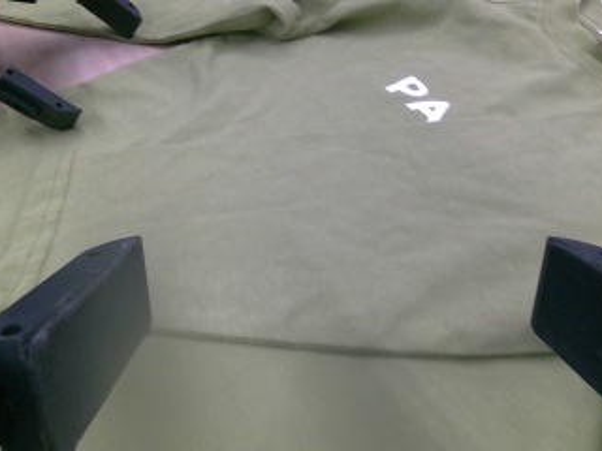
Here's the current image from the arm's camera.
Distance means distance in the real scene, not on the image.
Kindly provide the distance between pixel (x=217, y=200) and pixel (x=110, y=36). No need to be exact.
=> About 183 mm
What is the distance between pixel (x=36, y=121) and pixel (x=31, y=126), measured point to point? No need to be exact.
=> About 20 mm
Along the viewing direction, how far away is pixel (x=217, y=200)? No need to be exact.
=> About 211 mm
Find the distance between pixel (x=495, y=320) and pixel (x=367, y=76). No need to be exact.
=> About 169 mm
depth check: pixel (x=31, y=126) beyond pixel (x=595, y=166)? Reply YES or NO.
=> YES
